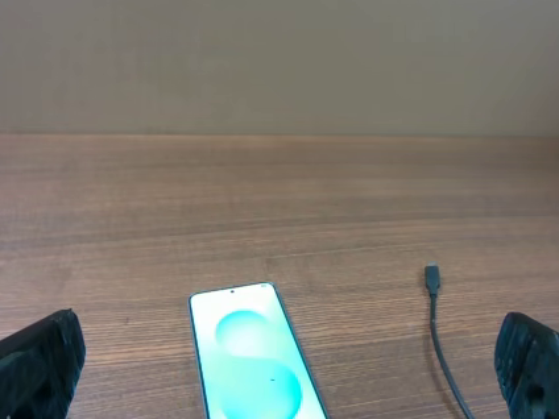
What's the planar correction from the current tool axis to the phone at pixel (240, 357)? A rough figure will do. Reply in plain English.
The alignment correction needed for the phone at pixel (240, 357) in the end effector's frame is 4 cm left and 15 cm down.
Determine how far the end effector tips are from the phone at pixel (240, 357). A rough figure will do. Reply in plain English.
The separation between the fingertips and the phone at pixel (240, 357) measures 21 cm.
